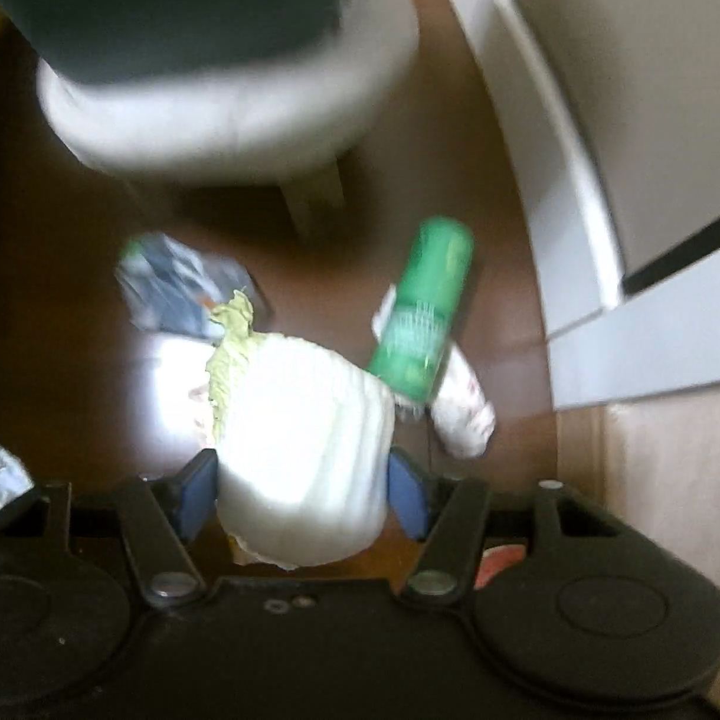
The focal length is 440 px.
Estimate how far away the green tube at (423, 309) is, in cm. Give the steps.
Real span ≈ 5.0 cm
Endpoints: (392, 298), (454, 320)
Span in pixels = √((454 − 392)² + (320 − 298)²) = 66 px
Depth = focal length × real span / span in pixels = 440 × 5.0 / 66 = 33.3 cm
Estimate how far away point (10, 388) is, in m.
0.374
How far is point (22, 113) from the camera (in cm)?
42.3
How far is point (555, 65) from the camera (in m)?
0.226
